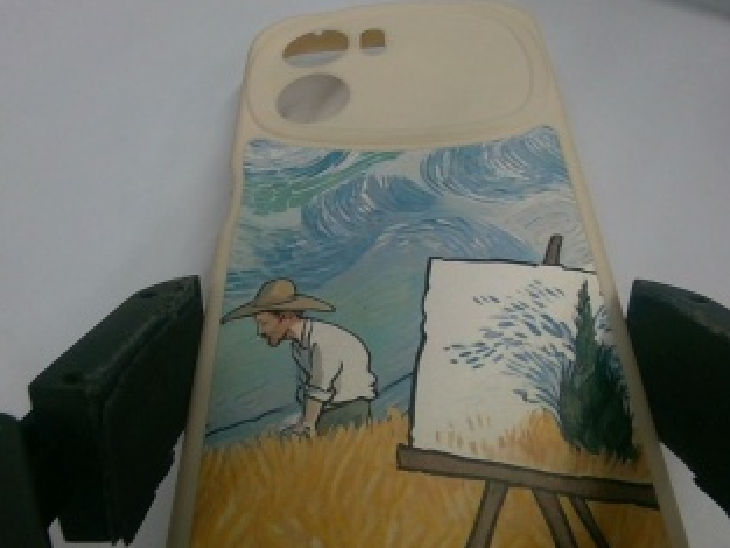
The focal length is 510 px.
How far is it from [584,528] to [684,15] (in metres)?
0.161

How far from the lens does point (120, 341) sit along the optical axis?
6.7cm

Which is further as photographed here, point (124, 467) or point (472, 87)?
point (472, 87)

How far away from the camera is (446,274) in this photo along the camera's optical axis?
0.087 meters

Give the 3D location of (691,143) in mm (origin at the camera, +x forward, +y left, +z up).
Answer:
(135, -88, 35)

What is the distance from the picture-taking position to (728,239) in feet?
0.400

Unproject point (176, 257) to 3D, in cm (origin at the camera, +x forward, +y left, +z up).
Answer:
(12.8, 4.8, 0.4)

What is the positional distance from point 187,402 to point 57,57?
0.144 metres

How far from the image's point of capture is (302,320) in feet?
0.272

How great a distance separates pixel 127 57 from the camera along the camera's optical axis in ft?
0.532

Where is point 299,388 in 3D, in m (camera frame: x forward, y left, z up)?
(0.077, 0.010, -0.017)

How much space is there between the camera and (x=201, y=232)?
5.16 inches

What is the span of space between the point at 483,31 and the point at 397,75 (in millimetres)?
30

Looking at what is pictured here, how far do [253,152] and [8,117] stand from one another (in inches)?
3.99

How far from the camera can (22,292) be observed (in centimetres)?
12.6

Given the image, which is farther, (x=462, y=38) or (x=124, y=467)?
(x=462, y=38)

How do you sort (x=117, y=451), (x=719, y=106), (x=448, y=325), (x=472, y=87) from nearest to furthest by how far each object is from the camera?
(x=117, y=451) → (x=448, y=325) → (x=472, y=87) → (x=719, y=106)

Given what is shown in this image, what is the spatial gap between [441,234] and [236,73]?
0.100 meters

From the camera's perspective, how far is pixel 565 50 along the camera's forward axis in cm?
15.2

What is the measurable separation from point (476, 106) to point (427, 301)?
5.1 centimetres

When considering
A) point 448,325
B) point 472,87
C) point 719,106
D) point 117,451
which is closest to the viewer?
point 117,451

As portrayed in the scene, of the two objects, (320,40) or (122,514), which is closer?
(122,514)

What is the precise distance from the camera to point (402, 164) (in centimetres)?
10.0
